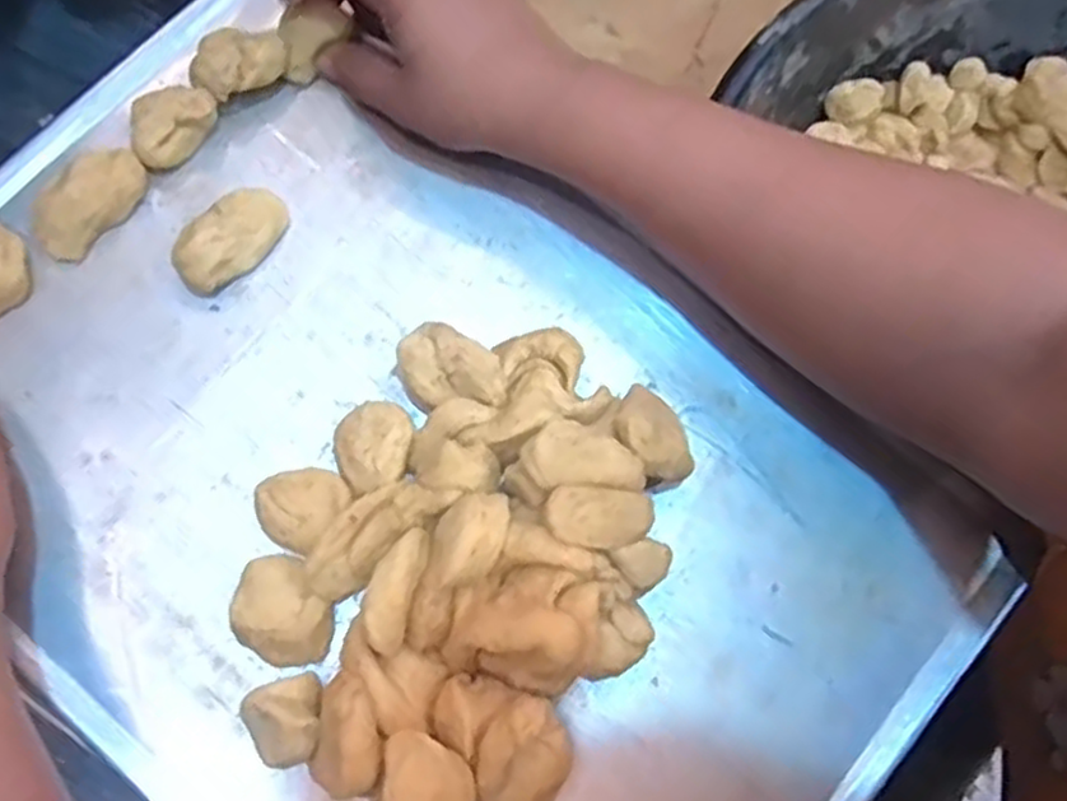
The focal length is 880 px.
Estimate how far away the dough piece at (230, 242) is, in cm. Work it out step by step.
Edges: (180, 281), (281, 200)
Physical span ~ 5.6 cm
Span in the image = sqrt((281 - 180)**2 + (281 - 200)**2) = 129 px
Depth = focal length * physical span / span in the image = 880 * 5.6 / 129 = 38.2 cm
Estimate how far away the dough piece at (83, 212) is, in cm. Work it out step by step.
Edges: (38, 246), (136, 156)
Physical span ~ 5.8 cm
Span in the image = sqrt((136 - 38)**2 + (246 - 156)**2) = 133 px
Depth = focal length * physical span / span in the image = 880 * 5.8 / 133 = 38.4 cm
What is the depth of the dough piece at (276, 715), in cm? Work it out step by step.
Edges: (281, 678), (281, 770)
Physical span ~ 3.5 cm
Span in the image = 770 - 678 = 92 px
Depth = focal length * physical span / span in the image = 880 * 3.5 / 92 = 33.5 cm
